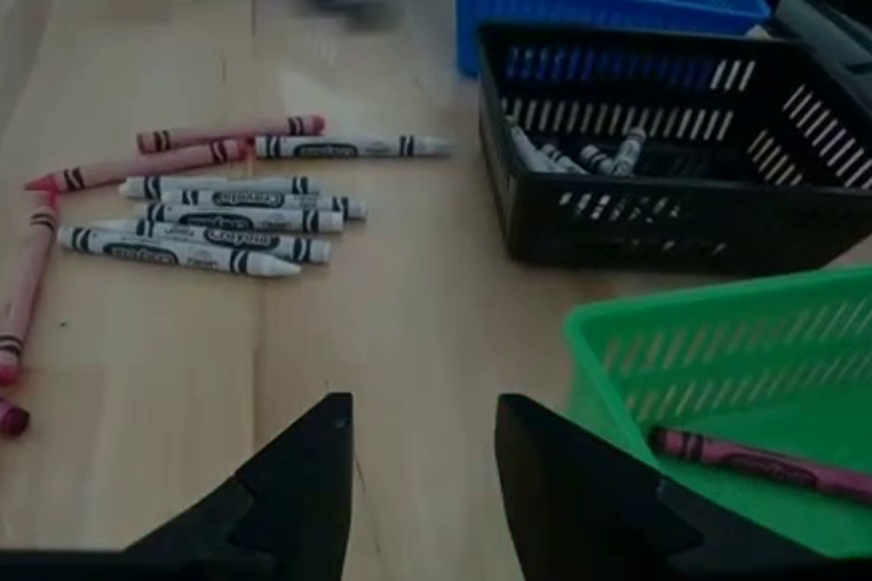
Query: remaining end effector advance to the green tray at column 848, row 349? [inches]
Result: 3.8
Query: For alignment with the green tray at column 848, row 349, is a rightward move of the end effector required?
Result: Yes.
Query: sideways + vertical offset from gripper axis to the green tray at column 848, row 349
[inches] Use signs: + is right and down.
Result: (5.7, 1.1)
